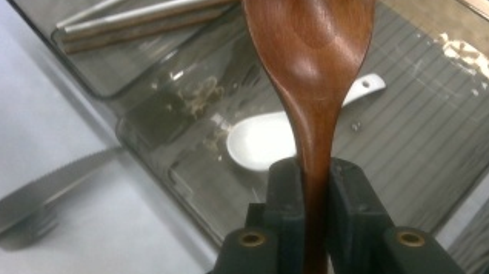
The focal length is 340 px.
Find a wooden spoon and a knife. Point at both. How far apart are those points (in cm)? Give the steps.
Wooden spoon: at (308, 13), depth ≈ 9.1 cm
Knife: at (42, 191), depth ≈ 22.4 cm
Gap in the image plane ≈ 18.0 cm
Depth gap = 22.4 - 9.1 = 13.3 cm
Straight-line distance = √(gap in the image plane² + depth gap²) = √(18.0² + 13.3²) = 22.4 cm
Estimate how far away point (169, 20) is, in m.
0.289
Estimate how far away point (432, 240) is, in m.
0.067
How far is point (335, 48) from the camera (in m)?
0.092
